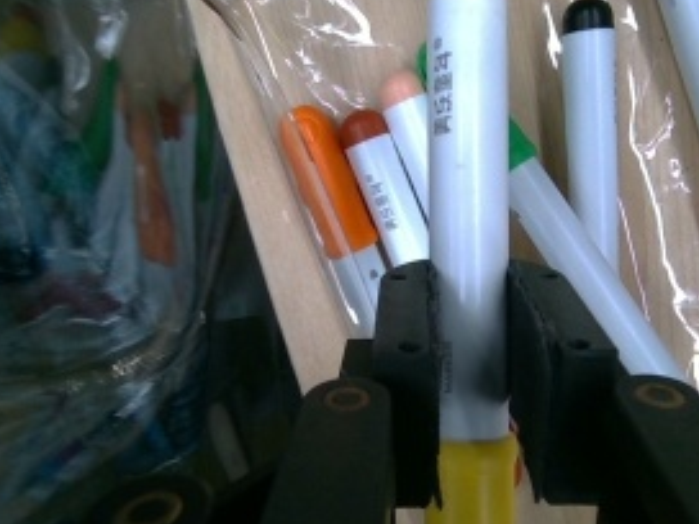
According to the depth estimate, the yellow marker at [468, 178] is 9.6 cm from the camera.
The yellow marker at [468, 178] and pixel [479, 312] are 2.4 cm apart.
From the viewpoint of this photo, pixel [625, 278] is 17.5 cm away.
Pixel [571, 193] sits 16.3 cm from the camera.
